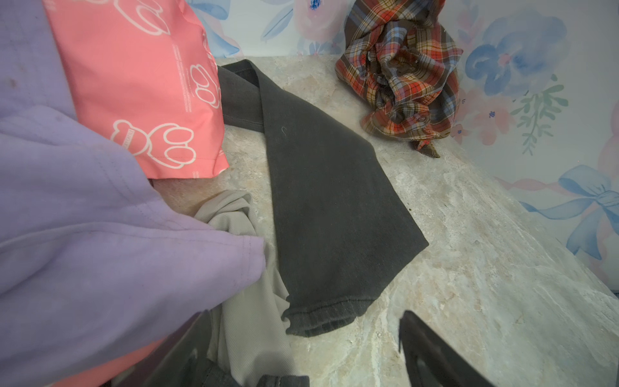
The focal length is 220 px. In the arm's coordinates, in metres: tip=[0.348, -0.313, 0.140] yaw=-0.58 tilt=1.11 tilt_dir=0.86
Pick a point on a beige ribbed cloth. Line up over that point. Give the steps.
Beige ribbed cloth: pixel (250, 351)
Going straight down, the gripper lands at: (268, 344)
Gap right in the picture ≈ -0.015 m
Gap up in the picture ≈ -0.005 m
Picture right, in the arm's axes = (cos(yaw), sin(yaw)) = (cos(-0.58), sin(-0.58)) = (0.836, -0.548)
Picture up, in the arm's axes = (-sin(yaw), cos(yaw)) = (0.548, 0.836)
Move = gap right · picture right + gap up · picture up = -0.015 · (0.836, -0.548) + (-0.005) · (0.548, 0.836) = (-0.015, 0.004) m
Target = tip + move = (0.348, -0.313) + (-0.015, 0.004) = (0.333, -0.309) m
Distance to move = √((-0.015)² + 0.004²) = 0.016 m
Lined up already (within 0.02 m)? 0.016 < 0.02, so yes
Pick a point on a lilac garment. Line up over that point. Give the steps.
Lilac garment: pixel (112, 266)
Going straight down, the gripper lands at: (268, 344)
Gap right in the picture ≈ -0.108 m
Gap up in the picture ≈ 0.034 m
Picture right, in the arm's axes = (cos(yaw), sin(yaw)) = (cos(-0.58), sin(-0.58)) = (0.836, -0.548)
Picture up, in the arm's axes = (-sin(yaw), cos(yaw)) = (0.548, 0.836)
Move = gap right · picture right + gap up · picture up = -0.108 · (0.836, -0.548) + 0.034 · (0.548, 0.836) = (-0.072, 0.088) m
Target = tip + move = (0.348, -0.313) + (-0.072, 0.088) = (0.276, -0.225) m
Distance to move = √((-0.072)² + 0.088²) = 0.114 m
Lined up already (within 0.02 m)? 0.114 ≥ 0.02, so no
